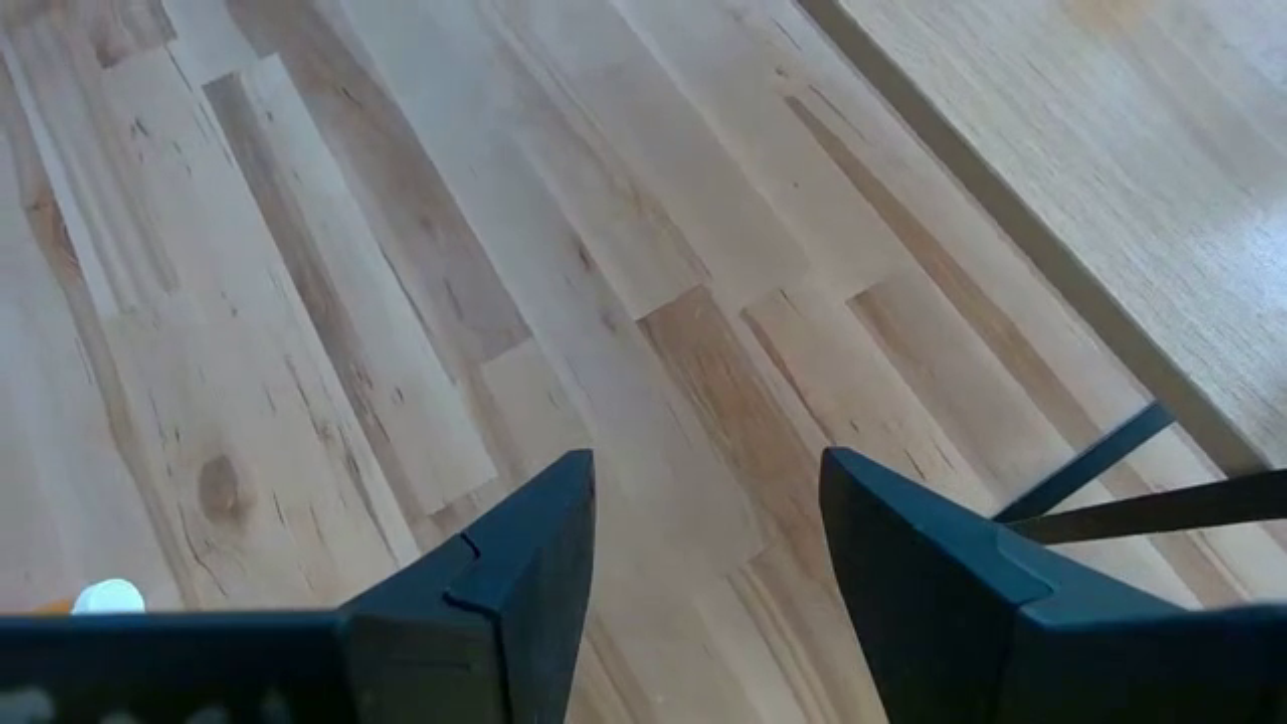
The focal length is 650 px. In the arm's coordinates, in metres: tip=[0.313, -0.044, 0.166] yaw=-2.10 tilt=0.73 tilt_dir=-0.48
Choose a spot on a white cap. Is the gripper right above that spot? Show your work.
White cap: pixel (109, 596)
Going straight down, the gripper lands at: (703, 560)
Gap right in the picture ≈ -0.241 m
Gap up in the picture ≈ -0.017 m
Picture right, in the arm's axes = (cos(yaw), sin(yaw)) = (cos(-2.10), sin(-2.10)) = (-0.505, -0.863)
Picture up, in the arm's axes = (-sin(yaw), cos(yaw)) = (0.863, -0.505)
Move = gap right × picture right + gap up × picture up = -0.241 × (-0.505, -0.863) + (-0.017) × (0.863, -0.505) = (0.107, 0.217) m
New position = tip + move = (0.313, -0.044) + (0.107, 0.217) = (0.420, 0.173) m
Length of the move = √(0.107² + 0.217²) = 0.242 m
Lined up (within 0.02 m)? 0.242 ≥ 0.02, so no
